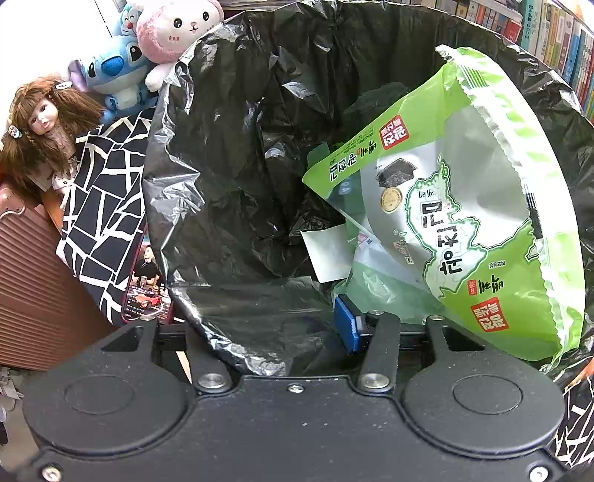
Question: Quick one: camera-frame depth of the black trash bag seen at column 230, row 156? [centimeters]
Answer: 20

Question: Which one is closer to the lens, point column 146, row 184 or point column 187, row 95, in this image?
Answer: point column 146, row 184

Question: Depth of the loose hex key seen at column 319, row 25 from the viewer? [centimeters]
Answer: No loose hex key in this image.

